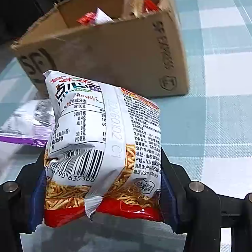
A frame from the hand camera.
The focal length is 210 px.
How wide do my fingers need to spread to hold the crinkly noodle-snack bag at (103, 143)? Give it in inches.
~2.1 in
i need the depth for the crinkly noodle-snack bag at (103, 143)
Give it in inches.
~3.2 in
